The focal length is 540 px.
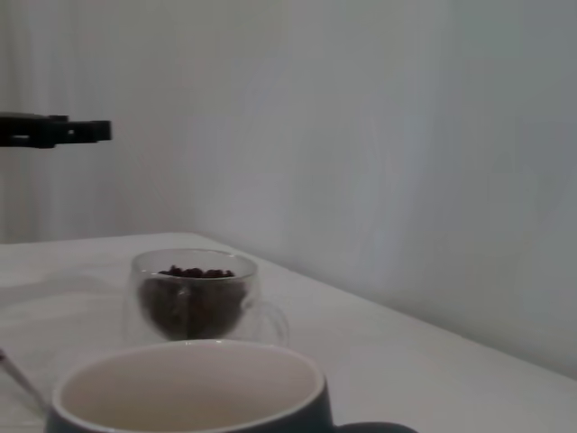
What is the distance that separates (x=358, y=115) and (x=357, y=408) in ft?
1.037

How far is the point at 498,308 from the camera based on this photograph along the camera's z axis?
0.491m

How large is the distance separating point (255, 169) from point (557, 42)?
15.28 inches

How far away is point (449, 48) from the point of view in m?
0.493

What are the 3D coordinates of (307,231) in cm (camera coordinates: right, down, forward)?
(1.6, 1.6, 65.3)

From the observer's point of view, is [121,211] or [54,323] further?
[121,211]

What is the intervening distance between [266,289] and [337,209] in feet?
0.391

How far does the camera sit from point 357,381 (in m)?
0.406

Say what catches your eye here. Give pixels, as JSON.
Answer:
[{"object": "dark bar", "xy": [53, 131]}, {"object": "glass", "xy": [195, 298]}]

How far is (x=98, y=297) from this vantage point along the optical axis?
0.562m

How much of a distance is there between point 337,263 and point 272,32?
0.288m

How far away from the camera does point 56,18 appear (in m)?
1.058

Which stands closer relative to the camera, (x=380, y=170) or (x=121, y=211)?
(x=380, y=170)

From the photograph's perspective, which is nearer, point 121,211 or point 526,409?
point 526,409

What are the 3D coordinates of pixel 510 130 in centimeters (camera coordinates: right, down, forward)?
(18.2, -7.4, 46.3)

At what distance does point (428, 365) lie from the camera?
44.0cm

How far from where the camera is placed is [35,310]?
1.686ft

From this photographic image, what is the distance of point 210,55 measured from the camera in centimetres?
75.3
